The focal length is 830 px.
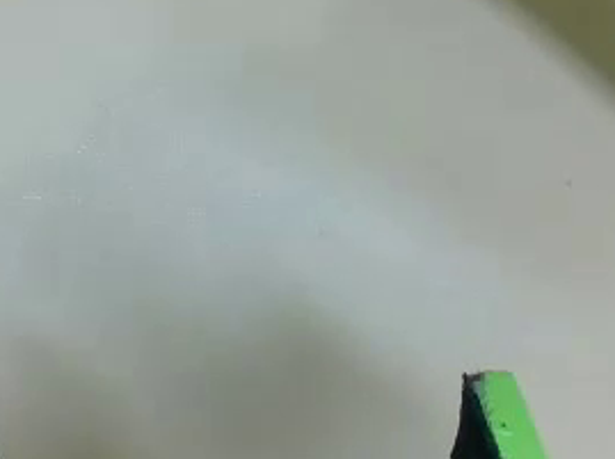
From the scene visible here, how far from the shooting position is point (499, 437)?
0.115 metres

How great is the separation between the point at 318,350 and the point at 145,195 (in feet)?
0.234

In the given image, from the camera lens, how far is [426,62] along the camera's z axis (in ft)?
0.861

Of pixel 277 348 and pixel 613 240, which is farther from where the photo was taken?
pixel 613 240

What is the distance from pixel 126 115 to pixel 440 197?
0.102 metres

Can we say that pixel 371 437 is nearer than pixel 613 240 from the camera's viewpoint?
Yes

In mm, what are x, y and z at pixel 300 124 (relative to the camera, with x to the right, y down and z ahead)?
(-2, -32, 252)

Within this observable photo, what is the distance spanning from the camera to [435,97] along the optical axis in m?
0.263

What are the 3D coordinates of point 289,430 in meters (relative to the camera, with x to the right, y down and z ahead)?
(-0.005, 0.062, 0.251)

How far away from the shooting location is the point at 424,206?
0.859 ft

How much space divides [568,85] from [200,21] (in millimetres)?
128

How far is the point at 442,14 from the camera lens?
264mm

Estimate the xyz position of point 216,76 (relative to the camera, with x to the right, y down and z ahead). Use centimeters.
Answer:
(-2.7, -4.6, 24.6)

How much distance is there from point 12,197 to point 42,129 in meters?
0.022

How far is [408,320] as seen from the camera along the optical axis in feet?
0.854

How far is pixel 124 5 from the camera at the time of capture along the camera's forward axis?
23.9cm

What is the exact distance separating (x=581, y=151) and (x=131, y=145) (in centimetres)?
15.2

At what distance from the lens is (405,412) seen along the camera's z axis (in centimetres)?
26.0

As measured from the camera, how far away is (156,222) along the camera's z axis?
242mm

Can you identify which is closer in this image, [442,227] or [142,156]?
[142,156]
